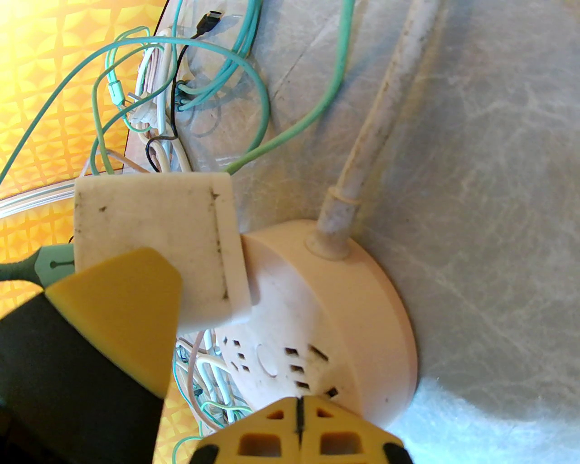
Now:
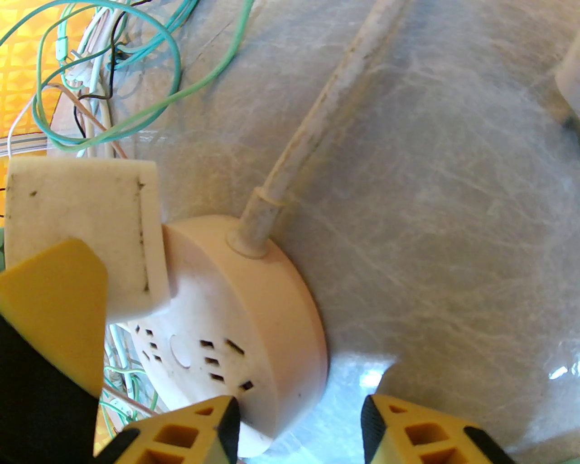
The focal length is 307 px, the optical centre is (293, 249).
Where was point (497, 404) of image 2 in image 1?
out of view
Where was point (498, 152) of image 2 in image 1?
out of view
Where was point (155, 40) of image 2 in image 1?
[222, 75]
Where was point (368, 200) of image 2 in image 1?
[495, 265]
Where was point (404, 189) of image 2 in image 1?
[531, 253]
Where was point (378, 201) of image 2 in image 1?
[505, 267]
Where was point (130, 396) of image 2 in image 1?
hidden
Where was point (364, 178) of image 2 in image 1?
[490, 241]
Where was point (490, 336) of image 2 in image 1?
out of view
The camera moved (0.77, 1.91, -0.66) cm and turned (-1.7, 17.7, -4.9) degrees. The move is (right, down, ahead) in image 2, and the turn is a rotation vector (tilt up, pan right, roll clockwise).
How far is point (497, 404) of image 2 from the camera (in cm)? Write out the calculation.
Same point in image 1: out of view, so can't triangulate
Depth by eye ~ 6.6 cm
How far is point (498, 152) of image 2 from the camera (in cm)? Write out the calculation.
Same point in image 1: out of view, so can't triangulate
Depth by eye ~ 5.8 cm
